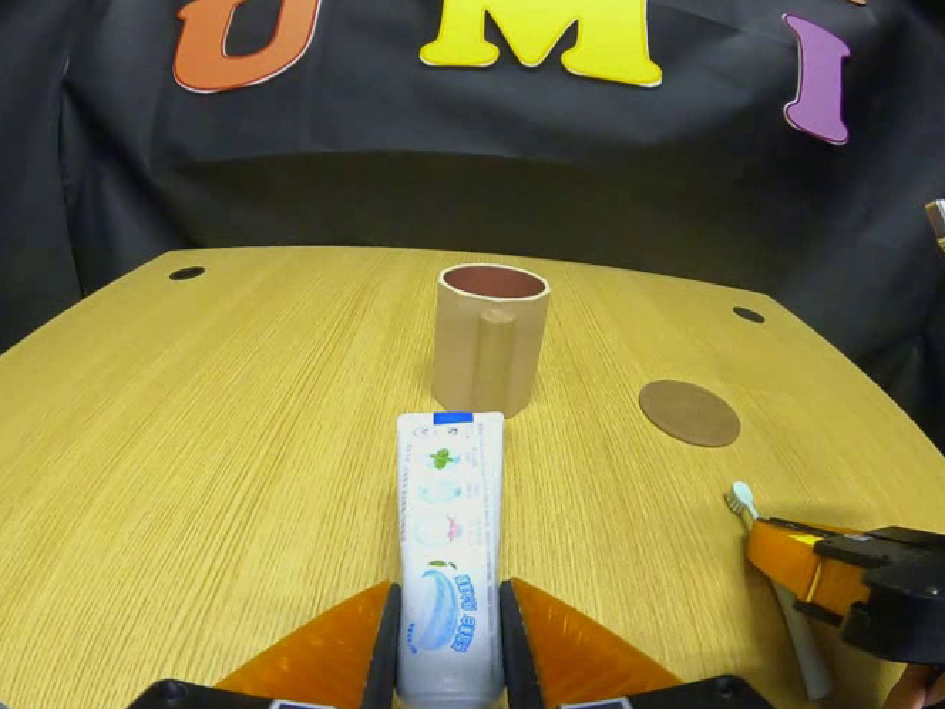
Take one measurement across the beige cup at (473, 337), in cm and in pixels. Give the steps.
Real size ≈ 6.8 cm
Edge pixels: (436, 334), (539, 343)
Apparent size = √((539 − 436)² + (343 − 334)²) = 103 px
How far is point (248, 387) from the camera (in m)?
0.333
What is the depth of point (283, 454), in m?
0.275
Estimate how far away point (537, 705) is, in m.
0.078
